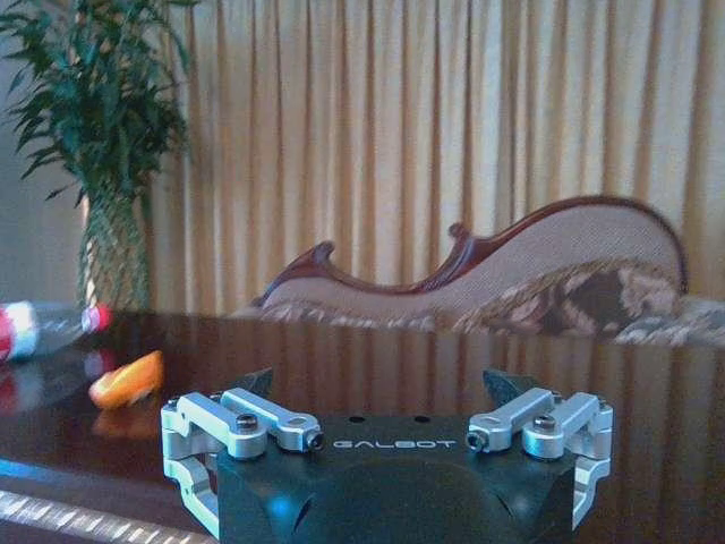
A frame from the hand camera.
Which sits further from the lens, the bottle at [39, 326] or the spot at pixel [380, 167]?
spot at pixel [380, 167]
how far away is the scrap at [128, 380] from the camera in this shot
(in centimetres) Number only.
37.4
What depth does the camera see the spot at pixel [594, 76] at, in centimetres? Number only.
207.8
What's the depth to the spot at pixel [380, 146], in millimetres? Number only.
2345
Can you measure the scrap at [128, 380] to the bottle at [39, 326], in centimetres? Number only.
21.0
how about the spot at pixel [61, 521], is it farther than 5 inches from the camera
Yes
